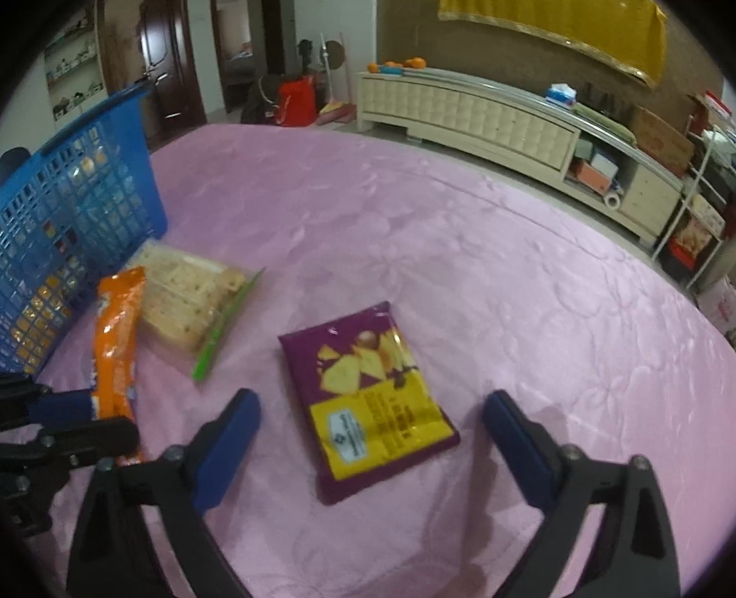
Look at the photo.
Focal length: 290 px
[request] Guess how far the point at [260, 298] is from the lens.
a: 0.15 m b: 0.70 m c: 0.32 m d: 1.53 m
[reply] a
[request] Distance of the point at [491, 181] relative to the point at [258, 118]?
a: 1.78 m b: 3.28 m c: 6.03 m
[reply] a
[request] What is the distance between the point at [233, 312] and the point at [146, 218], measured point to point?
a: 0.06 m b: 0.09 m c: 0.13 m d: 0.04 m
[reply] c
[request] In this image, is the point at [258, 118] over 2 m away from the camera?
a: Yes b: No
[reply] b
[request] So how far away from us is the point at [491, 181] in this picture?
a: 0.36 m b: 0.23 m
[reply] b
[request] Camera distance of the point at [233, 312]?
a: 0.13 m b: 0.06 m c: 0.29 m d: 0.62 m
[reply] a
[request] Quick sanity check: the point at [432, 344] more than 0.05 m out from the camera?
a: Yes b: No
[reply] a
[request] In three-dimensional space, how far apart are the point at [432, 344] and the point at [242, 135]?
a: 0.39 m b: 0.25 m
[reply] a
